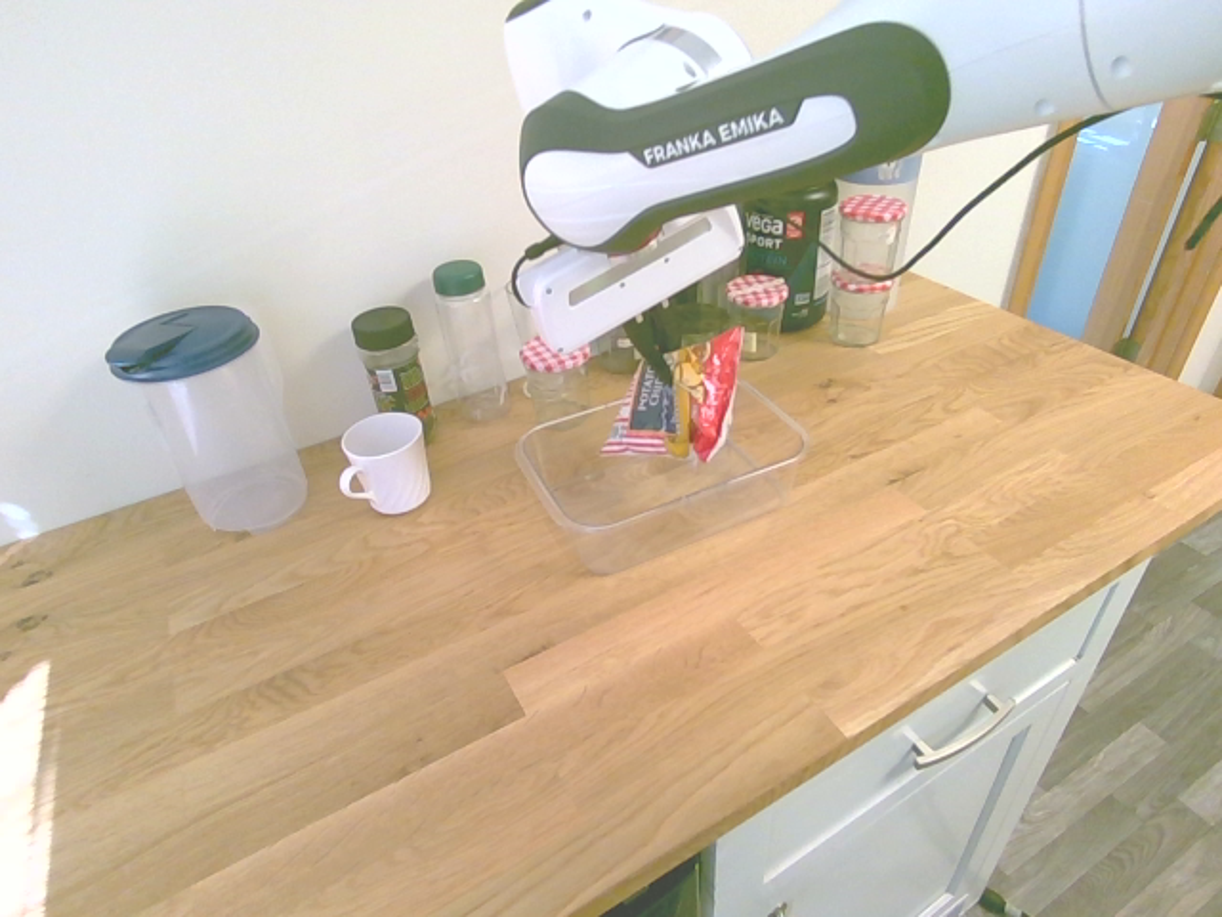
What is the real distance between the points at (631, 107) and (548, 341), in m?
0.25
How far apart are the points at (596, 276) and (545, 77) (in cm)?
16.2
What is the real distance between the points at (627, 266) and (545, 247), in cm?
7.3
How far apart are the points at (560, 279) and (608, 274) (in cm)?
4.4
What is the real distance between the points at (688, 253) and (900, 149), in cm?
31.8
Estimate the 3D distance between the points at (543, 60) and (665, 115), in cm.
16.4
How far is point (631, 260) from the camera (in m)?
0.64
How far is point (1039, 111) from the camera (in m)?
0.33
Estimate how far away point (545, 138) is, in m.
0.43
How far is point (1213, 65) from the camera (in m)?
0.29
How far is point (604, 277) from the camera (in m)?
0.64
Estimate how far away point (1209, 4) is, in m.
0.27
